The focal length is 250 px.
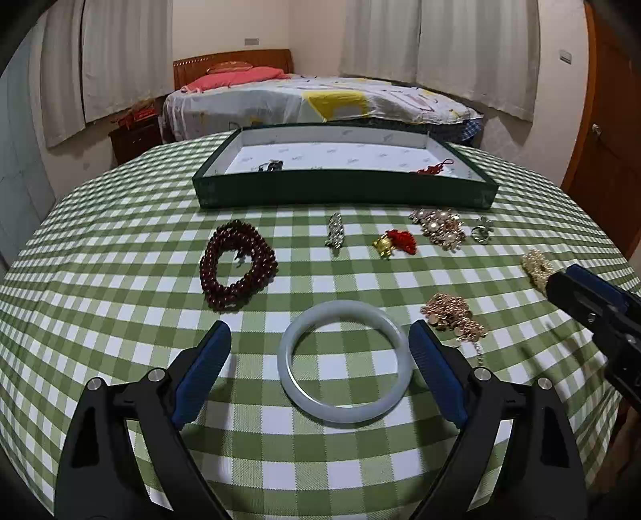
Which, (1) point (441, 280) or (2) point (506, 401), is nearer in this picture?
(2) point (506, 401)

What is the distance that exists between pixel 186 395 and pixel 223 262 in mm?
122

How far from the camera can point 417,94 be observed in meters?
1.087

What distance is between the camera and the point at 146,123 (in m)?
1.424

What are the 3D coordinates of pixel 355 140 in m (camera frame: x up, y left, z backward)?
(0.200, -0.058, -0.383)

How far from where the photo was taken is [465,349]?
0.404 ft

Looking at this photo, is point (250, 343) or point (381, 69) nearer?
point (250, 343)

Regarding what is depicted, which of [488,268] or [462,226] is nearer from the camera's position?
[488,268]

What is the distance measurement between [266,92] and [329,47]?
2.059 m

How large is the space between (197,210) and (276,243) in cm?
10.7

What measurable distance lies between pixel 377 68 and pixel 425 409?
86.41 inches

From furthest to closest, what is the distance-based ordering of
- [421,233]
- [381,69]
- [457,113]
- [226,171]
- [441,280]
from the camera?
[381,69] > [457,113] > [226,171] > [421,233] > [441,280]

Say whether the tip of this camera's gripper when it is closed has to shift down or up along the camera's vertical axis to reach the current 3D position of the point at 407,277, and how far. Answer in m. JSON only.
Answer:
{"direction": "up", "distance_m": 0.021}

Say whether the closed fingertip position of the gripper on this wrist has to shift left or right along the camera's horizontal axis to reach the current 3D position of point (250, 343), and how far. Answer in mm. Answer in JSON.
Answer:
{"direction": "left", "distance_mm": 39}

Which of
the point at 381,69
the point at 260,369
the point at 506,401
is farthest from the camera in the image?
the point at 381,69

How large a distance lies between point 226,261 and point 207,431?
0.394 feet

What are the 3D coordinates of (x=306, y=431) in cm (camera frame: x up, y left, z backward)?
(-8.0, 0.7, -9.4)

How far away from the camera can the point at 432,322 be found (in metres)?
0.137

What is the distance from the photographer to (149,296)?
14.7cm

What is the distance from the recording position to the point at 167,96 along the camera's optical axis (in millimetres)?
1585

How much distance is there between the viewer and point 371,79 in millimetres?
1622

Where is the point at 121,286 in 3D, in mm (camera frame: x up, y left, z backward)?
(-23, 162, -152)

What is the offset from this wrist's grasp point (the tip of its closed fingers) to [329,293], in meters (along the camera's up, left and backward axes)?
(0.013, -0.006, -0.026)

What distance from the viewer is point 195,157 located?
0.357 metres

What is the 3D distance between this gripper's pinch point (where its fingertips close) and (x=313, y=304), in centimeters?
2.1

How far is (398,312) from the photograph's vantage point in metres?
0.145

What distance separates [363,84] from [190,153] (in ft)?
3.967
